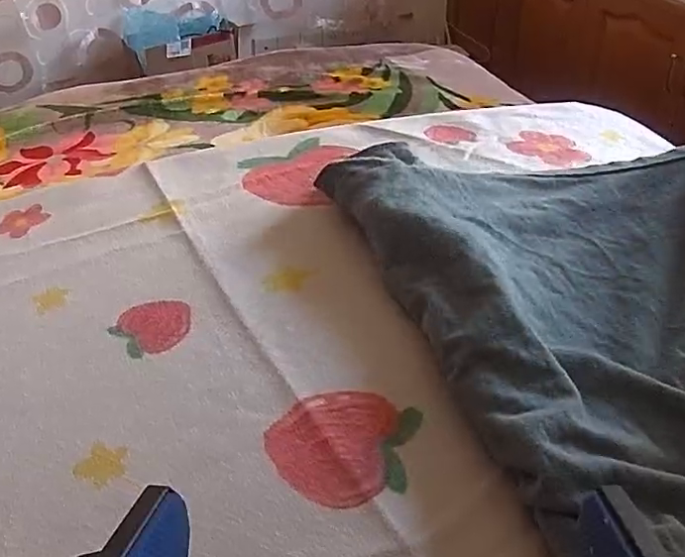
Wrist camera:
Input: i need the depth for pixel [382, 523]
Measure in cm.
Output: Approx. 17.5 cm.
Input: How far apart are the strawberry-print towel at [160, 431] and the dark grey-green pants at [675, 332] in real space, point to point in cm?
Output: Approx. 20.9 cm.
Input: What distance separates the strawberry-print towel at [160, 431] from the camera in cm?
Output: Approx. 20.4 cm.
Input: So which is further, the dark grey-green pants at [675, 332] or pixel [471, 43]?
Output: Pixel [471, 43].
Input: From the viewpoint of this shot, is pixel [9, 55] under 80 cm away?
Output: Nope.
